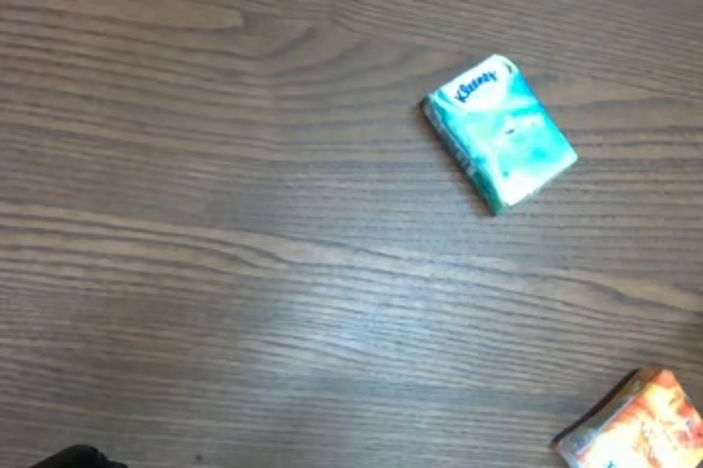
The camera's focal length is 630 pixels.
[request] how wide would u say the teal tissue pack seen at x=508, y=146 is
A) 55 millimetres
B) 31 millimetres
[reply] A)
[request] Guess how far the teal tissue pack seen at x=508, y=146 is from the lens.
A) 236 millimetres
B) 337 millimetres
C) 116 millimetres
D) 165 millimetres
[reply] B)
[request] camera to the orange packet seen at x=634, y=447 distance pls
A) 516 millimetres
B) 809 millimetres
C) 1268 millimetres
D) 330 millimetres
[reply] D)
